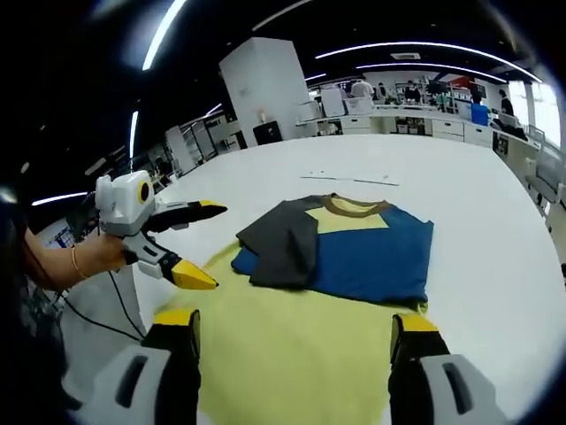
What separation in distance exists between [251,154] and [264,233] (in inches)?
39.82

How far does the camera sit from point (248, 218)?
442 millimetres

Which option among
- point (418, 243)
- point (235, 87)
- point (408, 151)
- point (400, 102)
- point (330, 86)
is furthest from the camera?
point (400, 102)

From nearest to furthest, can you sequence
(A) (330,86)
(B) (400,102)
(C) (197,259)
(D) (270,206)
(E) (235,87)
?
1. (C) (197,259)
2. (D) (270,206)
3. (A) (330,86)
4. (E) (235,87)
5. (B) (400,102)

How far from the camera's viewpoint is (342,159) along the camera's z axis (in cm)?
61.4

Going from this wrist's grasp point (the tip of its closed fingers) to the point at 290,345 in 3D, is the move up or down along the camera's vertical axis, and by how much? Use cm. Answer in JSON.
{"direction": "down", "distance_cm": 7.6}

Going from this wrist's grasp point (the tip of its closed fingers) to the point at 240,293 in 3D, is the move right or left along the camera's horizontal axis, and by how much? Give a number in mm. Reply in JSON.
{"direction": "left", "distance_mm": 89}

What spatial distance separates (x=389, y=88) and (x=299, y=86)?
400.8 cm

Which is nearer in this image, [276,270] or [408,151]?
[276,270]

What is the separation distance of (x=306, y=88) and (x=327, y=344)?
146.37 inches

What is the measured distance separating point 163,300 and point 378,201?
47.9 cm

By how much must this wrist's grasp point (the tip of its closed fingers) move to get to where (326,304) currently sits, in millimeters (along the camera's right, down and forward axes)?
(30, 38, 83)

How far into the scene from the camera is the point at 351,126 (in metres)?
2.00

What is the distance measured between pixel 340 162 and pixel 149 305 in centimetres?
67.2

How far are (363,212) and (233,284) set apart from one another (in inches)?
10.20

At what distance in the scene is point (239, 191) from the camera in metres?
0.62

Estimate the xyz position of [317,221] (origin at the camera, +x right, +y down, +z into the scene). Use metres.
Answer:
(0.047, -0.010, 0.346)

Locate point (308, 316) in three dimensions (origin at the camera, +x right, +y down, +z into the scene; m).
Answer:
(0.019, 0.106, 0.203)

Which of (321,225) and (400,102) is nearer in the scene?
(321,225)

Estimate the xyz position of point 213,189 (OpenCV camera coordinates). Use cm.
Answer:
(-34.1, -16.1, 74.6)

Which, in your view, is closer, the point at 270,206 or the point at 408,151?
the point at 270,206

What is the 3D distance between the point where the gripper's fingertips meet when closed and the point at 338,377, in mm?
97

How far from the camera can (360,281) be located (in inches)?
8.60

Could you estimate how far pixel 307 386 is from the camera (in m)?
0.13

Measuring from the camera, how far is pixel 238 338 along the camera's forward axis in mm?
197

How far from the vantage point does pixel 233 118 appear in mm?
2955

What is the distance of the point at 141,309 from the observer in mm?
270
